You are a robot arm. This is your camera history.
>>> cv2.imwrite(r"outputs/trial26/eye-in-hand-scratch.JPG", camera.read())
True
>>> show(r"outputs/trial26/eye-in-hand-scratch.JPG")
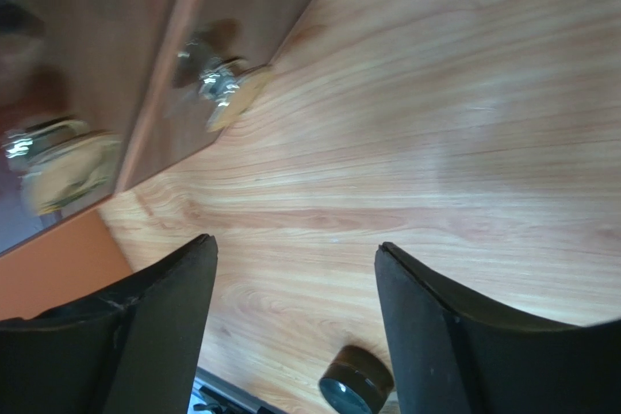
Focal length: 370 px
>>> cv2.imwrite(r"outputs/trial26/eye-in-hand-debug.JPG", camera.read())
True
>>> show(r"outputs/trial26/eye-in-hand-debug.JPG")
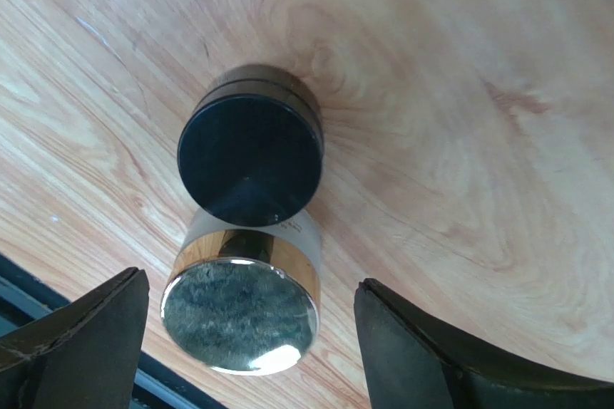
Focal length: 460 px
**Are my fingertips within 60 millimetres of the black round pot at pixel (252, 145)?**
yes

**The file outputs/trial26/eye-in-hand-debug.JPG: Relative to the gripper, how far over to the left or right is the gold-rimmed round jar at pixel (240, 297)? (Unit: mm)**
3 millimetres left

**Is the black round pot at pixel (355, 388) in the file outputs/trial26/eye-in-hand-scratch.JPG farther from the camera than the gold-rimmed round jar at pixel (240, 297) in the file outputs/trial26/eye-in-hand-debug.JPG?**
yes

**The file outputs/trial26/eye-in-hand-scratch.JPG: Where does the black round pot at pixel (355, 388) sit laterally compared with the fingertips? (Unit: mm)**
41 millimetres right

